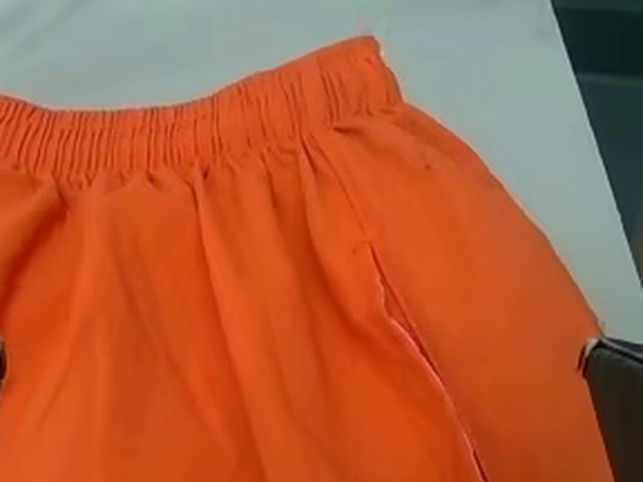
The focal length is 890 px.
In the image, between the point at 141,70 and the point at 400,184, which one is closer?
the point at 400,184

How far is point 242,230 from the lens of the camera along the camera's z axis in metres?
0.230

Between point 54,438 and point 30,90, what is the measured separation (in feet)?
0.559

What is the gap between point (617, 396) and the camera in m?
0.103

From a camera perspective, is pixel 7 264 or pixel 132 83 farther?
pixel 132 83

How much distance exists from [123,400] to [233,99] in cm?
10.7

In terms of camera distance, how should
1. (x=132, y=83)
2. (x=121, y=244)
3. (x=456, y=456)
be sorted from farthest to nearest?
1. (x=132, y=83)
2. (x=121, y=244)
3. (x=456, y=456)

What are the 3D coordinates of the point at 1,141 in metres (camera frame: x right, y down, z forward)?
(-0.100, -0.031, 0.270)

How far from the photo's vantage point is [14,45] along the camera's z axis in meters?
0.348

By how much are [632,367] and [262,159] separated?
0.164m

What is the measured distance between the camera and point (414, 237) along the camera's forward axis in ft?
0.707

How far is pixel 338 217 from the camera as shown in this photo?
8.90 inches

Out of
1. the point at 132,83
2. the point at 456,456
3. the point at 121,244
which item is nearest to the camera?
the point at 456,456

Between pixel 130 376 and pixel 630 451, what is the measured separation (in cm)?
13.3

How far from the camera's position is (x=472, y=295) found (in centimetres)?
20.3

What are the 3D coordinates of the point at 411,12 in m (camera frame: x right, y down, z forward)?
(0.032, -0.083, 0.338)

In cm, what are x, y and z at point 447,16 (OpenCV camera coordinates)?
(4.4, -8.0, 33.3)

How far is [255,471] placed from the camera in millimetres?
188

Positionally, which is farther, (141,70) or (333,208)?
(141,70)

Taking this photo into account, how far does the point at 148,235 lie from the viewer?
0.234m

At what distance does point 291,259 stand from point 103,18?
0.182 meters

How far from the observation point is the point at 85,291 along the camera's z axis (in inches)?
8.67

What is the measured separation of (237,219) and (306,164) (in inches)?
1.03
